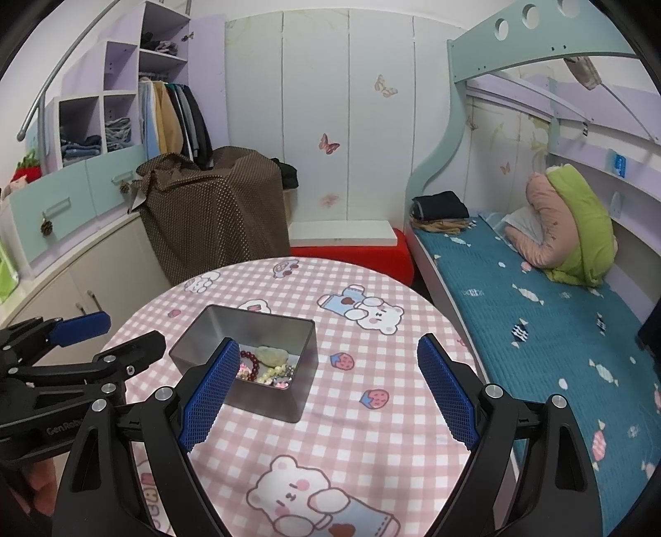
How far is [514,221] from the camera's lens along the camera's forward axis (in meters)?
1.159

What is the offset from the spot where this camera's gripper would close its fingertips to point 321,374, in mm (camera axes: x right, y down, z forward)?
(-7, 84, 162)

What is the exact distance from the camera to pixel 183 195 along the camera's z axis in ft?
2.752

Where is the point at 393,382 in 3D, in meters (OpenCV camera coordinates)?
(0.079, 0.126, 0.274)

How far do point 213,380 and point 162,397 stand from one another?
2.2 centimetres

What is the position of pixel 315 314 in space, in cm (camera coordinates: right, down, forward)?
(-1.7, 6.0, 38.8)

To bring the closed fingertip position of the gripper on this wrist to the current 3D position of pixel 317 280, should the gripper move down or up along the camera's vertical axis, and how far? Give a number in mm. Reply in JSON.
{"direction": "up", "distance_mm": 26}

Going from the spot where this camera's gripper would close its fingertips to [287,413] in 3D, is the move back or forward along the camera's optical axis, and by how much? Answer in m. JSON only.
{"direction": "forward", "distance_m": 0.094}

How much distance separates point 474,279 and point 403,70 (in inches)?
49.72

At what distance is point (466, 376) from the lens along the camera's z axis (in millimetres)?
76

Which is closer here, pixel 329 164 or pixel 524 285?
pixel 524 285

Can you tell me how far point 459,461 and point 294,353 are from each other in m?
0.235

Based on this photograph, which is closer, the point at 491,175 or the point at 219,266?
the point at 219,266

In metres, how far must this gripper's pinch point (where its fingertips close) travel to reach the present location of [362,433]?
0.159

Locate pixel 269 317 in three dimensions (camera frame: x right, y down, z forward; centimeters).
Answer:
(-6.5, 4.9, 28.6)

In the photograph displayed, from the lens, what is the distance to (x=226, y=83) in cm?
118.4

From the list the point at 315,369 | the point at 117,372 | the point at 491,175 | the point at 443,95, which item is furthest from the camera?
the point at 491,175

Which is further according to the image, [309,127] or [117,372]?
[309,127]

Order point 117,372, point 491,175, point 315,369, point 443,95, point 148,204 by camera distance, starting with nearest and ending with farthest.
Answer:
point 117,372, point 315,369, point 148,204, point 443,95, point 491,175

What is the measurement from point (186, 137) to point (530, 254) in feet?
6.321

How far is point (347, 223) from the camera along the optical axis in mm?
1612

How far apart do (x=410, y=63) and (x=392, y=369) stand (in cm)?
165.7

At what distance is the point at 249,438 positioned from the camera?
21.6 cm

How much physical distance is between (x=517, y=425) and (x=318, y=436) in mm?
218

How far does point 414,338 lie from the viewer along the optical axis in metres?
0.332

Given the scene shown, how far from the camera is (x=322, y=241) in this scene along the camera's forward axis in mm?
1437

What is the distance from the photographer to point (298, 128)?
1.366m
